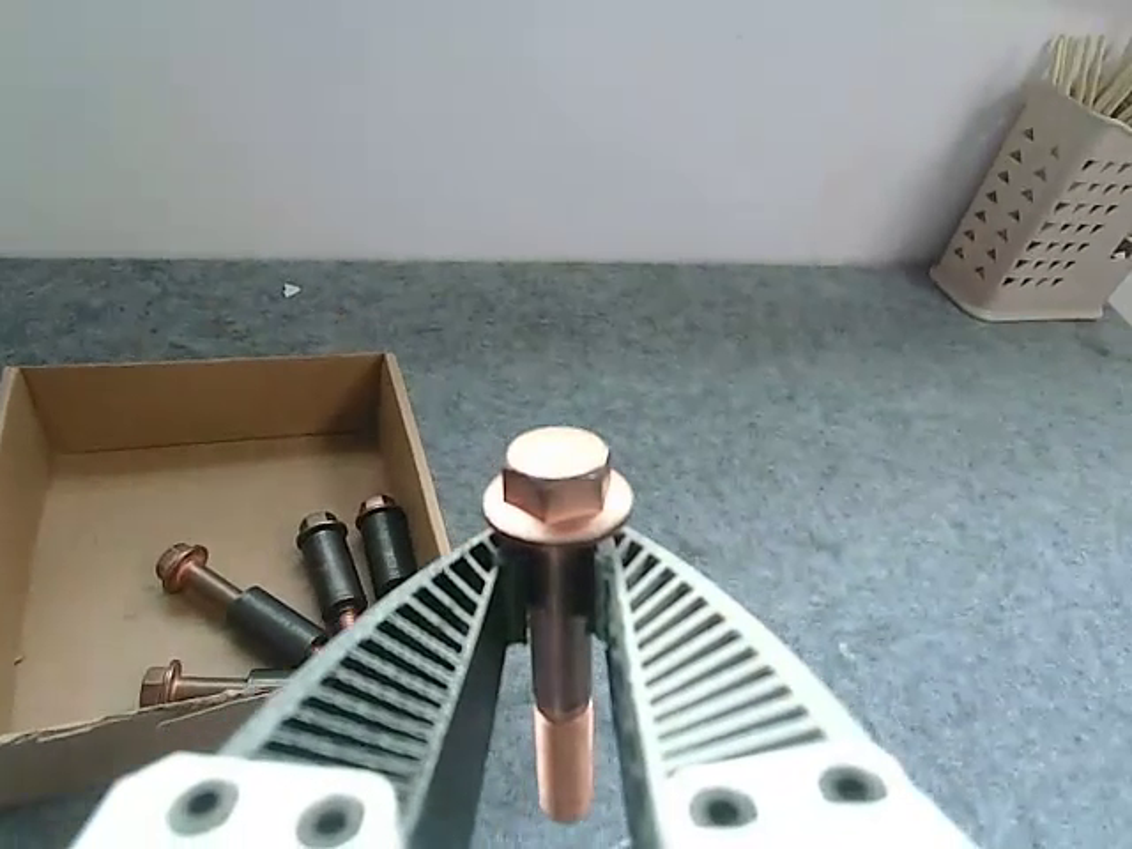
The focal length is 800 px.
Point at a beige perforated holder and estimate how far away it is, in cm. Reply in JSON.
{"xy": [1042, 193], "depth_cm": 53.9}
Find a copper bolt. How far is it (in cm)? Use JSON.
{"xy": [556, 513], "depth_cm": 11.4}
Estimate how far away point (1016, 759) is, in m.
0.338
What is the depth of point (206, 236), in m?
0.452
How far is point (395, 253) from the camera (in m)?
0.498
